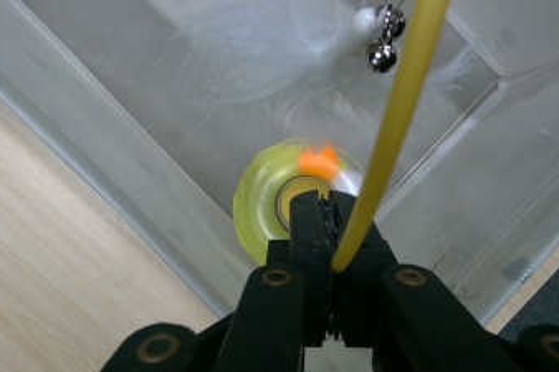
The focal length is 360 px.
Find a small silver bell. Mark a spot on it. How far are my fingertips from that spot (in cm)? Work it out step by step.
Where the fingertips would meet: at (320, 225), depth ≈ 11.2 cm
Small silver bell: at (381, 53), depth ≈ 31.4 cm
Ahead = object depth - fingertip depth = 31.4 - 11.2 = 20.2 cm
Right of the fingertips ≈ 7.0 cm
Down from the fingertips ≈ -13.6 cm
Distance = √(ahead² + right² + down²) = √(20.2² + 7.0² + (-13.6)²) = 25.3 cm
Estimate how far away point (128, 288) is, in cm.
32.8
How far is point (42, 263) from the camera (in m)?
0.33
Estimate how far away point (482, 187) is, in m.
0.22
